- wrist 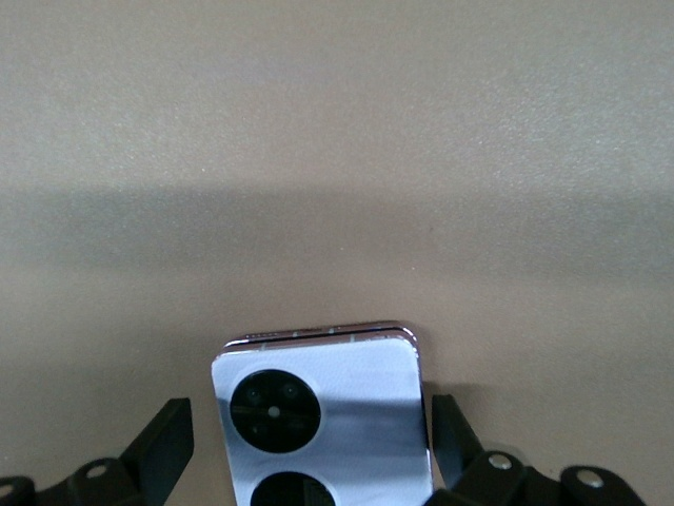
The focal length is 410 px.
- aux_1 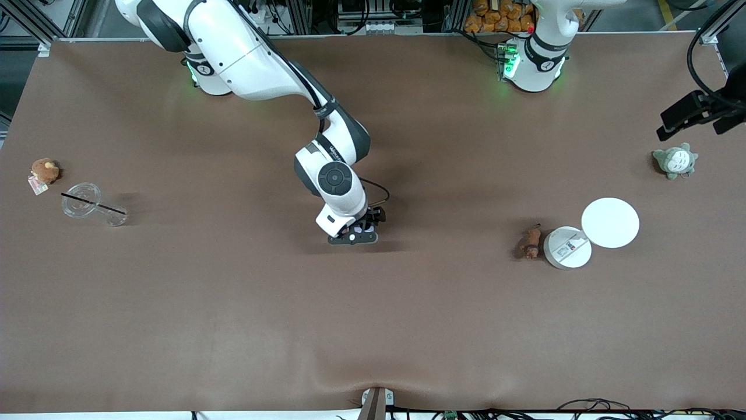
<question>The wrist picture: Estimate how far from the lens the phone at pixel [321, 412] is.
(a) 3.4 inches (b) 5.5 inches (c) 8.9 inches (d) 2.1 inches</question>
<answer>(b) 5.5 inches</answer>
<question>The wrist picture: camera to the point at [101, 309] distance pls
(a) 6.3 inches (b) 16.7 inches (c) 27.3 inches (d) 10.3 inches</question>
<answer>(a) 6.3 inches</answer>
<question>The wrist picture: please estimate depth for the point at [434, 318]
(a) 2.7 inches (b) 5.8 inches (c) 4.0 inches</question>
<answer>(b) 5.8 inches</answer>
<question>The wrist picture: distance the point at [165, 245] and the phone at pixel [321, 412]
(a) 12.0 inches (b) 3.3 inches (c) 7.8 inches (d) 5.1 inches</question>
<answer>(b) 3.3 inches</answer>
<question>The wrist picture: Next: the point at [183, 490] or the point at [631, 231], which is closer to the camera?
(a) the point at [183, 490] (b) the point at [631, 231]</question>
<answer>(b) the point at [631, 231]</answer>
